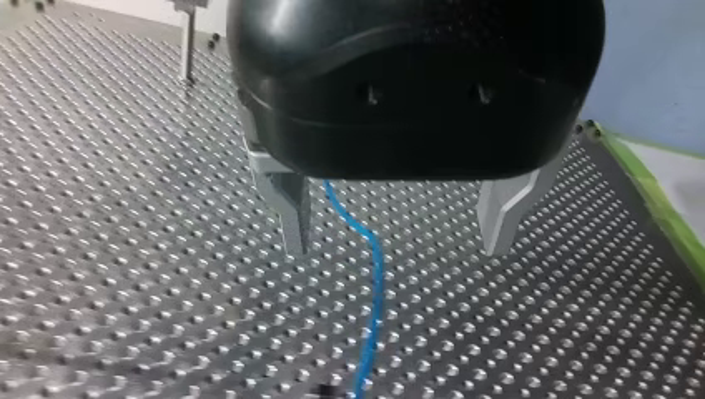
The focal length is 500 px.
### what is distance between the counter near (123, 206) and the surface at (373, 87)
The distance is about 36.0 cm.

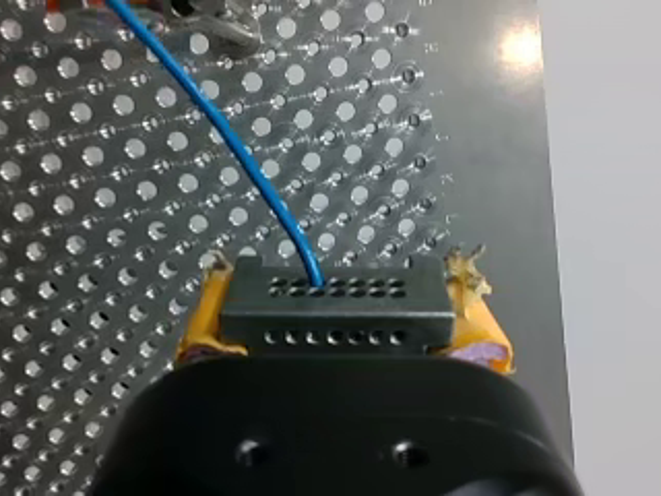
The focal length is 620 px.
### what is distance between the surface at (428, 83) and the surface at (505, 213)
The distance is about 8.0 cm.

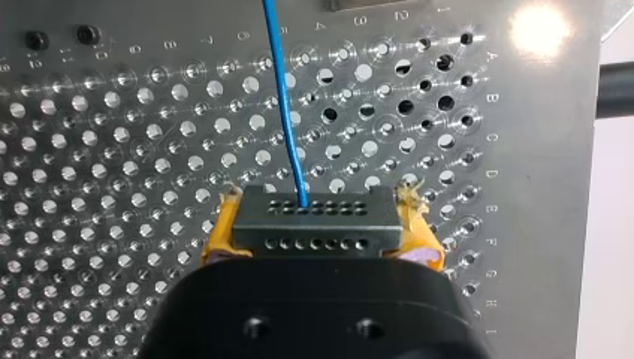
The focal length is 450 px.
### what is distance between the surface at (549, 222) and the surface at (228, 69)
The distance is about 20.5 cm.

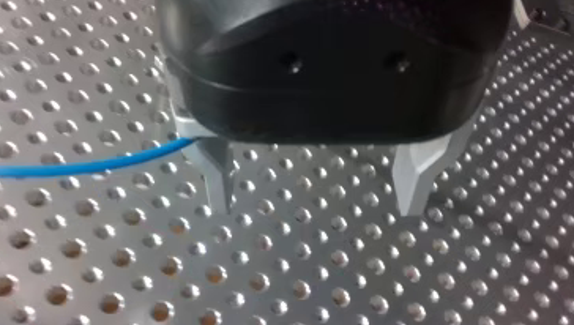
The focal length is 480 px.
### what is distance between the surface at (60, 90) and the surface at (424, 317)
The distance is about 20.9 cm.

